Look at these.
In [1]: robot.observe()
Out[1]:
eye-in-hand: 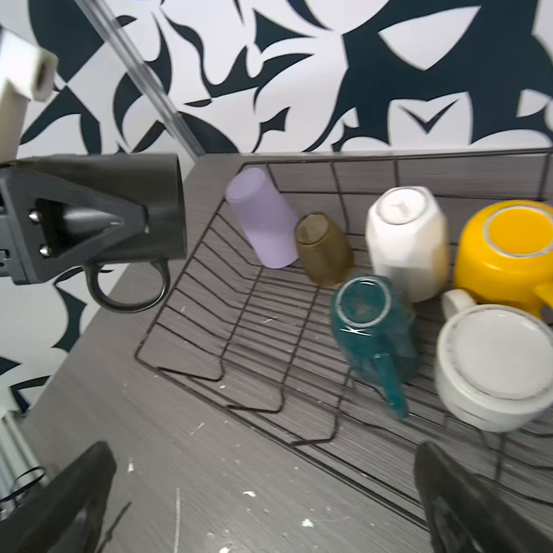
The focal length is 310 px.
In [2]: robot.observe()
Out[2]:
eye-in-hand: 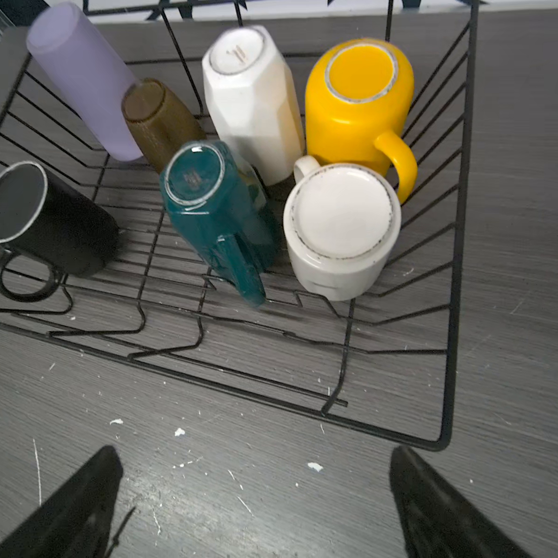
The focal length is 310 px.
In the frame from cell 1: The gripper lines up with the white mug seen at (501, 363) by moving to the right.
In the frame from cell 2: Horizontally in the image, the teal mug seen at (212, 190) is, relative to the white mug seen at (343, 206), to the left.
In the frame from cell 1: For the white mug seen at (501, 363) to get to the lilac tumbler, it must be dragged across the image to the left.
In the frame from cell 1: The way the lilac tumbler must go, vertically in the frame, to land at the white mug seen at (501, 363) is down.
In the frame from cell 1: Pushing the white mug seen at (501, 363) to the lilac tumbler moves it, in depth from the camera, farther
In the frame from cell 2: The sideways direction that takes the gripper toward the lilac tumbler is left.
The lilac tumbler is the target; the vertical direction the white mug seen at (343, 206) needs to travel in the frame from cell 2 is up.
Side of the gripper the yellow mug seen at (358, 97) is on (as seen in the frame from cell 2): right
